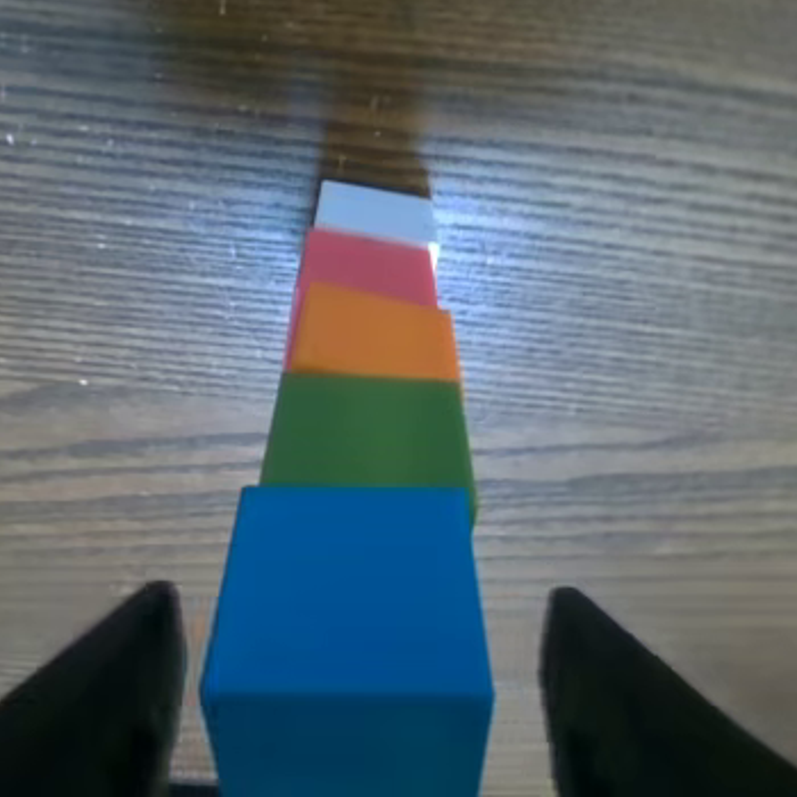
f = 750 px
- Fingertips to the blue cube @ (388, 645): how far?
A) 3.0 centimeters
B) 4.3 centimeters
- A
